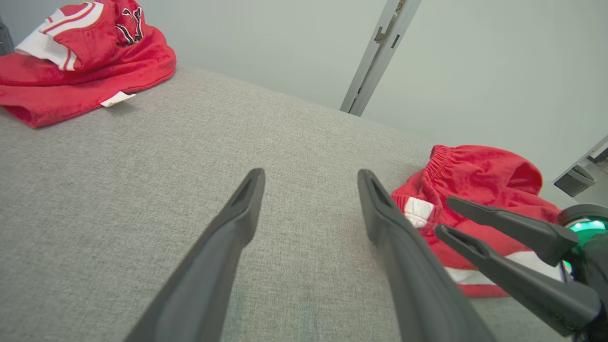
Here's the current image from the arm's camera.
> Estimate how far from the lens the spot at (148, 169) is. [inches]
7.7
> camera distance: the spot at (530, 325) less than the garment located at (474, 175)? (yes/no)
yes
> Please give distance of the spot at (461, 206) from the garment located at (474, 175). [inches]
4.5
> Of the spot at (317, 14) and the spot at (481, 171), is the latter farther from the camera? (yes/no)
no
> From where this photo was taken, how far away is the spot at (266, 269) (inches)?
6.5
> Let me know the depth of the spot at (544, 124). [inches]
30.3
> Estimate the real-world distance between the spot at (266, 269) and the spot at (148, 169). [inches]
5.2
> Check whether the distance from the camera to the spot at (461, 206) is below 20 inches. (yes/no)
yes
